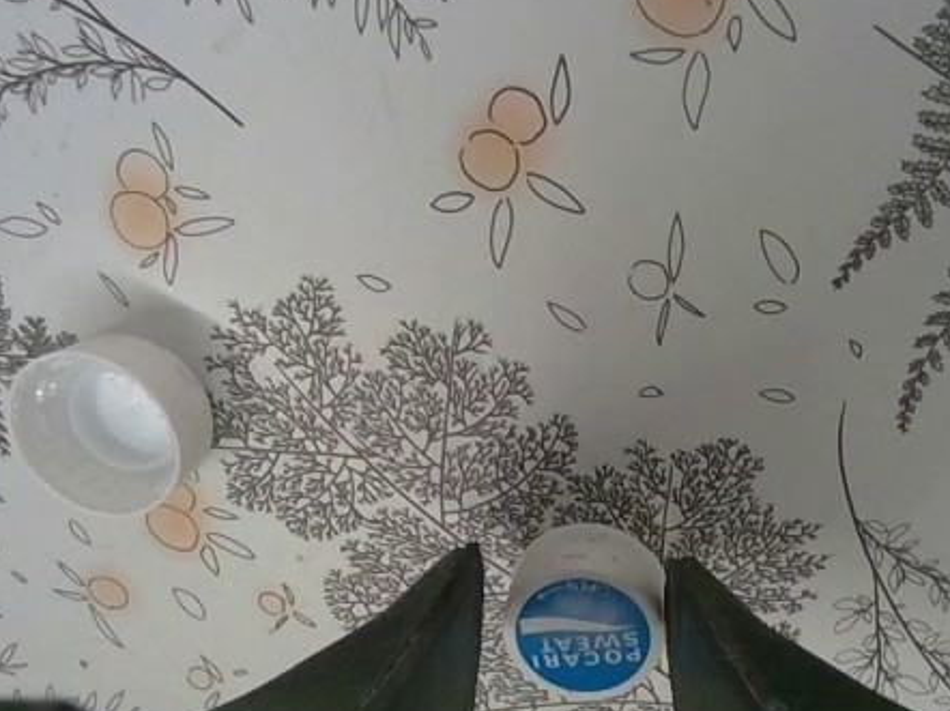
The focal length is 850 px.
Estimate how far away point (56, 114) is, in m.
0.14
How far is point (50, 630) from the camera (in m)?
0.18
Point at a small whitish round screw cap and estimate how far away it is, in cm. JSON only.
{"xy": [112, 424], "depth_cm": 15.6}
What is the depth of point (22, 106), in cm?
13.6
